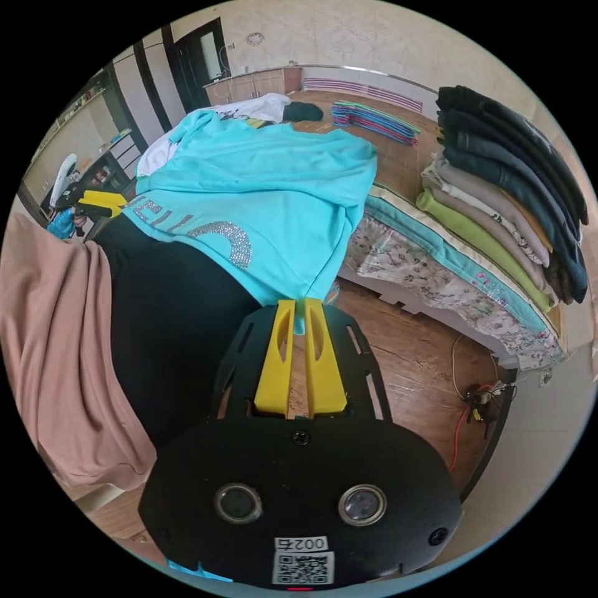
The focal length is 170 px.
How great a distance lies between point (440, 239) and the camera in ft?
1.13

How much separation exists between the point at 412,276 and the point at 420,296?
10.6cm

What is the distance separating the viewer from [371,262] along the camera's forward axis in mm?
545

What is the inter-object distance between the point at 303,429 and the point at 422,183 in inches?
25.10

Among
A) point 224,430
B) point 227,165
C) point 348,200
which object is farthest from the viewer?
point 227,165

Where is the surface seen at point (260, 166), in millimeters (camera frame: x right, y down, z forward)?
(-103, -344, 354)

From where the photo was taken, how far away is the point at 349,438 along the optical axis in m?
0.04

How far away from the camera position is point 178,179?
318 millimetres

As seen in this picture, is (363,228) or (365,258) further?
(365,258)

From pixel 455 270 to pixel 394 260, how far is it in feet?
0.63

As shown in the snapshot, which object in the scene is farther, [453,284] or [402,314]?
[402,314]

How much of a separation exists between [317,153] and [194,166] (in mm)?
343

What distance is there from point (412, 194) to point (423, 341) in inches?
31.60

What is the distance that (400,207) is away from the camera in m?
0.35

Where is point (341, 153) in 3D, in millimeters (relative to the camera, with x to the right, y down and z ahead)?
(106, -385, 347)

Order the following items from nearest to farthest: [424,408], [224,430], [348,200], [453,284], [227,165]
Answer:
[224,430] → [348,200] → [227,165] → [453,284] → [424,408]

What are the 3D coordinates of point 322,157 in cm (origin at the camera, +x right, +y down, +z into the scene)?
(5.6, -36.6, 35.2)

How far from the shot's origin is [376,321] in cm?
88.2

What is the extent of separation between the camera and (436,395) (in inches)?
28.94

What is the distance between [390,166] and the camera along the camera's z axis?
402 mm

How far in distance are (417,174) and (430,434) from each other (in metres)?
1.28

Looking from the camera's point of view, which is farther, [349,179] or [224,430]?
[349,179]

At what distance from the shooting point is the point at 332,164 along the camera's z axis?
13.56 inches
